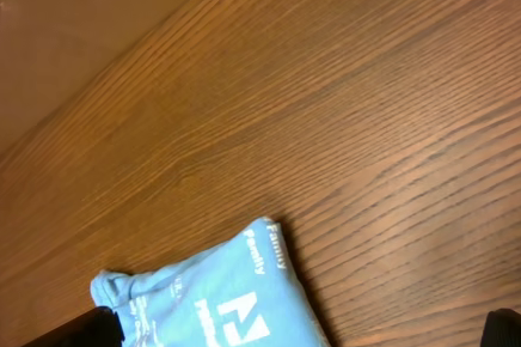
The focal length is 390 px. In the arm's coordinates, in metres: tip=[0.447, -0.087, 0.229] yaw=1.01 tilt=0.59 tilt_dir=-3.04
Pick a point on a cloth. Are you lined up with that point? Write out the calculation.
Cloth: at (226, 344)
Where the gripper would land: (414, 238)
Offset right in the picture ≈ -0.155 m
Offset up in the picture ≈ -0.096 m
Picture right, in the arm's axes = (cos(yaw), sin(yaw)) = (cos(1.01), sin(1.01)) = (0.532, 0.847)
Picture up, in the arm's axes = (-sin(yaw), cos(yaw)) = (-0.847, 0.532)
Move = offset right · picture right + offset up · picture up = -0.155 · (0.532, 0.847) + (-0.096) · (-0.847, 0.532) = (-0.001, -0.182) m
New position = tip + move = (0.447, -0.087) + (-0.001, -0.182) = (0.446, -0.269) m
Distance to move = √((-0.001)² + (-0.182)²) = 0.182 m
Lined up (within 0.02 m)? 0.182 ≥ 0.02, so no
